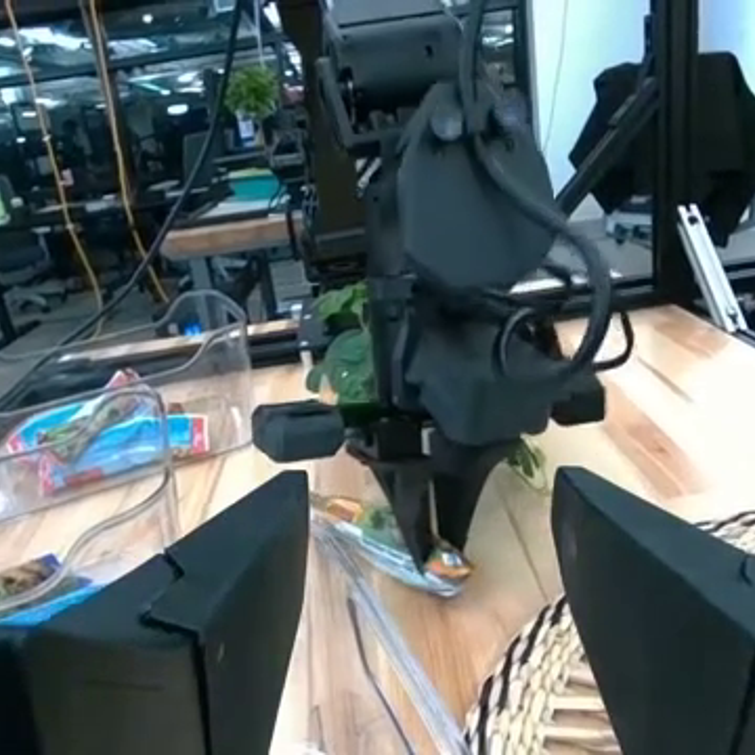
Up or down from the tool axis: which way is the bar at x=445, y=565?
down
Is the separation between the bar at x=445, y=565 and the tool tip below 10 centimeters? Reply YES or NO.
NO
